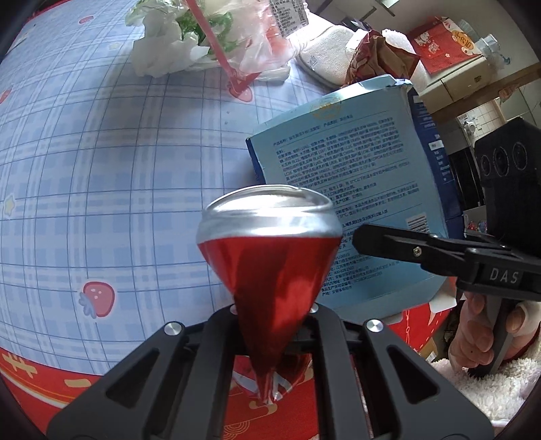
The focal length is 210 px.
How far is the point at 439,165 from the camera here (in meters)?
0.102

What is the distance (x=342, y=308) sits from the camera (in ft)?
0.420

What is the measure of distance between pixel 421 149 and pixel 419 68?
0.812 ft

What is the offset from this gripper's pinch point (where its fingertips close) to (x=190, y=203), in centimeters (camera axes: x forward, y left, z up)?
(0.5, 5.5, 4.4)

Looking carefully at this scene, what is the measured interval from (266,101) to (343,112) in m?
0.100

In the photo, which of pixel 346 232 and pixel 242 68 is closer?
pixel 346 232

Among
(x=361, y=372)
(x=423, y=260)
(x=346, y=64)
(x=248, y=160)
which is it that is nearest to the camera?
(x=361, y=372)

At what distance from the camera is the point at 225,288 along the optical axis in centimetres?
13.4

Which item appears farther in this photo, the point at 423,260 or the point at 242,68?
the point at 242,68

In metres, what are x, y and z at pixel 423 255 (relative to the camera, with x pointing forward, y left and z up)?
(0.090, -0.083, -0.021)

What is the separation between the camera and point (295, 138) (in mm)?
127

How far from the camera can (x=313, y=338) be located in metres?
0.070

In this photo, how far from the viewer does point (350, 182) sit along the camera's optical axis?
0.399 feet

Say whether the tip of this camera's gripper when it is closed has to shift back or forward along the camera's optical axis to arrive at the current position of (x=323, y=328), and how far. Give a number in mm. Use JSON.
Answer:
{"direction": "back", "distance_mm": 62}

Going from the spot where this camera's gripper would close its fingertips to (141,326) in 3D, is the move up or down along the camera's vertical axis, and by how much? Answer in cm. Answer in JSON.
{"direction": "down", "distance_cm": 3.5}

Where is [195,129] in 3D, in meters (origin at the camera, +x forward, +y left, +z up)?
(0.147, 0.060, 0.069)

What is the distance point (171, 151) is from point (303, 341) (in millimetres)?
144

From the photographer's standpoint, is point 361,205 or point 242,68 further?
point 242,68

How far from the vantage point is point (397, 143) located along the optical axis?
0.109m

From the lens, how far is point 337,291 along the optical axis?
5.06 inches

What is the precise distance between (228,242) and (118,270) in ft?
0.314

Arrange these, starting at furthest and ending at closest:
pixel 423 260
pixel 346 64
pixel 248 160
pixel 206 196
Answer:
pixel 346 64 → pixel 248 160 → pixel 206 196 → pixel 423 260

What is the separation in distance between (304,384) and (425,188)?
7.31 inches

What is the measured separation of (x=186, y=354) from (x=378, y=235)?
114 mm

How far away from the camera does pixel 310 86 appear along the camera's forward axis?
22.7cm

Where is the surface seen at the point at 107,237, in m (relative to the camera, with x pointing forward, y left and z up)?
(0.104, 0.106, -0.013)

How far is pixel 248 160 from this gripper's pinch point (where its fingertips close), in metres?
0.088
